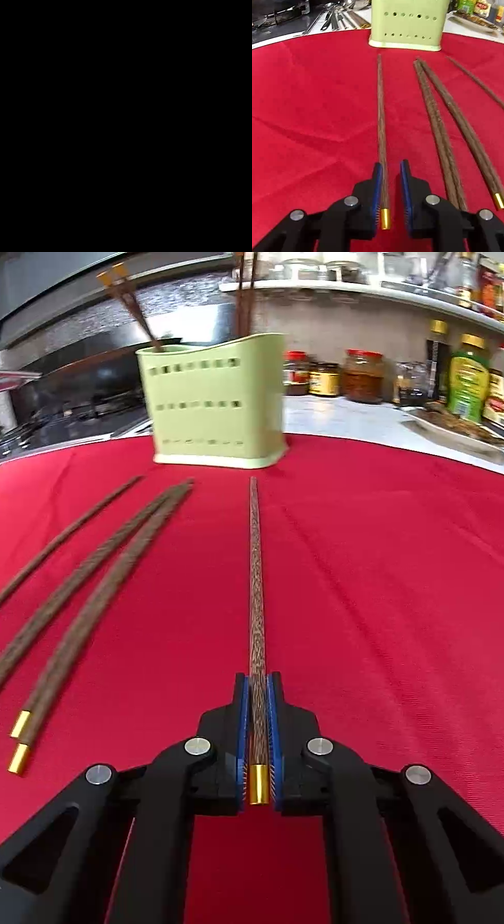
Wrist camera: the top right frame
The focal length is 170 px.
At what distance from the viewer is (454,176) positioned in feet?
0.44

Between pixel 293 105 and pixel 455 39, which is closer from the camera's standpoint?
pixel 293 105

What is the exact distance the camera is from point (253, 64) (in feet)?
0.90

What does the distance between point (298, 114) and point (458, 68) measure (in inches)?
10.02

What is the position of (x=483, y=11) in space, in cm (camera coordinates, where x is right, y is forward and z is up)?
(51.9, 61.6, 58.3)

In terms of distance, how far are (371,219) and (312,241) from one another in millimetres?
31

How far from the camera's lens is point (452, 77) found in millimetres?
241

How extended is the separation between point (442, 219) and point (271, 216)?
13.1 cm

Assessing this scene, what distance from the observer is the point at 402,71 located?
0.24m

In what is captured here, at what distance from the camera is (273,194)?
0.12 m

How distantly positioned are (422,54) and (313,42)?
22.6 cm

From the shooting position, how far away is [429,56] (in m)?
0.28

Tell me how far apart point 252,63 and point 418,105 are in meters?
0.34

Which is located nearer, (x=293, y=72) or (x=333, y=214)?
(x=333, y=214)

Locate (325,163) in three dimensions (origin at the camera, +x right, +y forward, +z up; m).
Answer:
(-0.046, 0.146, -0.033)

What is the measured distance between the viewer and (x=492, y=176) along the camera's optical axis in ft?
0.43

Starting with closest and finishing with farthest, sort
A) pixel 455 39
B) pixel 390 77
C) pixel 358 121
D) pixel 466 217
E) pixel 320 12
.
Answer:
pixel 466 217, pixel 358 121, pixel 390 77, pixel 455 39, pixel 320 12

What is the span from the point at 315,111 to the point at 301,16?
509 millimetres

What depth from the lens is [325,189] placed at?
0.13 m

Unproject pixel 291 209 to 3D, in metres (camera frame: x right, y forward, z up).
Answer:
(-0.071, 0.117, -0.067)

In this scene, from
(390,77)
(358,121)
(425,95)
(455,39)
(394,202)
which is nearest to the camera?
(394,202)

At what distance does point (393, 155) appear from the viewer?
153 mm
